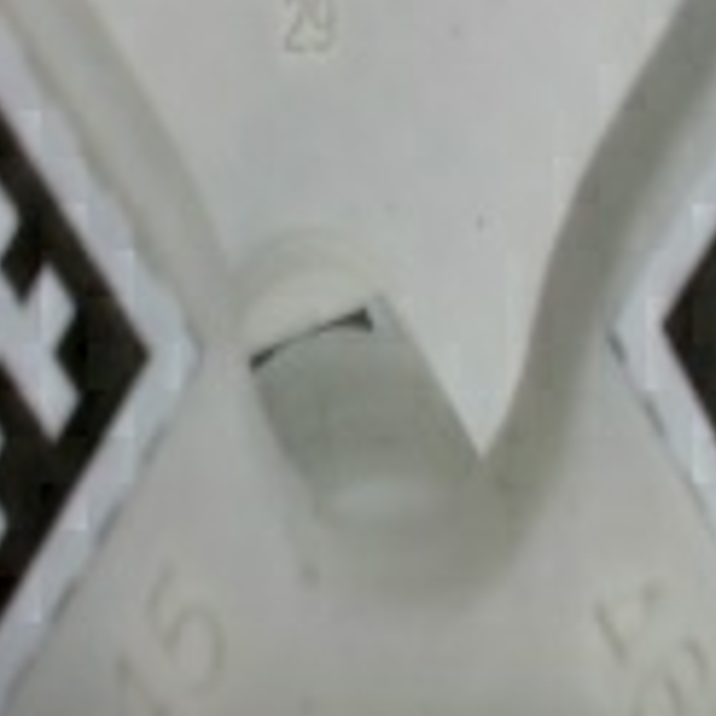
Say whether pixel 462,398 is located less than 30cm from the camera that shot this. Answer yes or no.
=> Yes.
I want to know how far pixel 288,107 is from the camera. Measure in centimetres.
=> Approx. 15cm.
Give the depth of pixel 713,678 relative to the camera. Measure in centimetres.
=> Approx. 6cm.
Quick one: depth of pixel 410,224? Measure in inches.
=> Approx. 7in.
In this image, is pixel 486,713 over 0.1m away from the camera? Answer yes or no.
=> No.
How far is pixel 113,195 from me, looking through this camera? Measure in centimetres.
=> Approx. 6cm.
